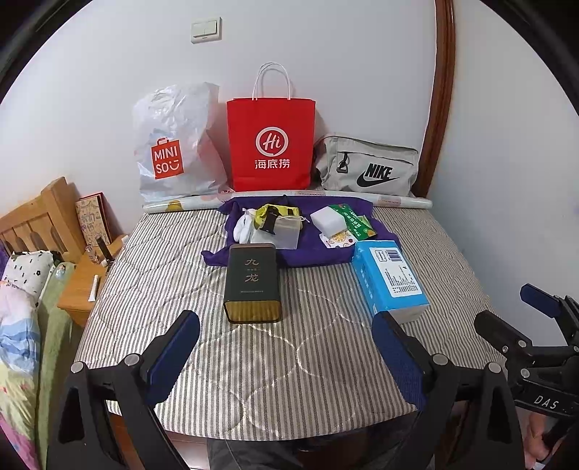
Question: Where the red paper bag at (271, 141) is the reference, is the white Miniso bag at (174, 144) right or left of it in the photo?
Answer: left

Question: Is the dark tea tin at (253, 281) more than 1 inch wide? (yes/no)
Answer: yes

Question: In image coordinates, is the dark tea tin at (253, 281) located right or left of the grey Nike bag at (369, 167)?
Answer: left

